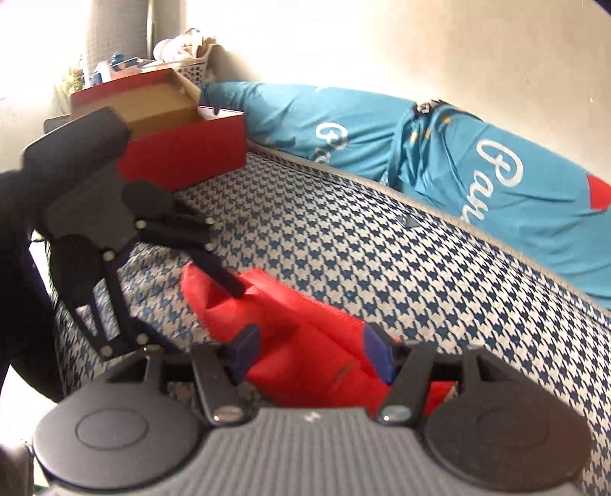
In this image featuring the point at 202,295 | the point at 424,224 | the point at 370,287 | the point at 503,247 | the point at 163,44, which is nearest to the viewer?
the point at 202,295

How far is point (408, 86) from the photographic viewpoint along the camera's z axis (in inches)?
17.33

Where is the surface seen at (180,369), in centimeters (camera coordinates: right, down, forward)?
(-4.4, 3.4, 8.4)

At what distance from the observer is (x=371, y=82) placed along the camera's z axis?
0.487m

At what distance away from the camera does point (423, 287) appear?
0.935 feet

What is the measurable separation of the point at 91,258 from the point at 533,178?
1.621 ft

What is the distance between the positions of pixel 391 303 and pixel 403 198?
0.212 metres

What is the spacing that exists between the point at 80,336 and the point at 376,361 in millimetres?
267

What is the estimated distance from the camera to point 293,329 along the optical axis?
0.648ft

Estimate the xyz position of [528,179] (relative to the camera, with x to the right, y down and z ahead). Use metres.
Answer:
(0.306, -0.123, 0.303)

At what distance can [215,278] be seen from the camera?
0.222m

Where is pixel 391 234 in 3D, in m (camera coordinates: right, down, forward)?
(0.103, -0.042, 0.361)

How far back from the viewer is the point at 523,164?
303mm

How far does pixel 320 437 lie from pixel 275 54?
0.836 metres

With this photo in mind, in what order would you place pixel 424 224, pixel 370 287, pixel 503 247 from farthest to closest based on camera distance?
pixel 424 224 > pixel 503 247 > pixel 370 287

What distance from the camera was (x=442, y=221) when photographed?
37.9 centimetres

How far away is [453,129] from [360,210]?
201 mm

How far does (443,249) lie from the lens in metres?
0.339

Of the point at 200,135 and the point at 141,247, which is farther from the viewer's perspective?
the point at 200,135

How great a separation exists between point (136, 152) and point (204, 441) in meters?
0.476

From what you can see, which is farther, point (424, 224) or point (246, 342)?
point (424, 224)

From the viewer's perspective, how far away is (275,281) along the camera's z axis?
246 millimetres

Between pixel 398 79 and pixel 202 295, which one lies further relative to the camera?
pixel 398 79
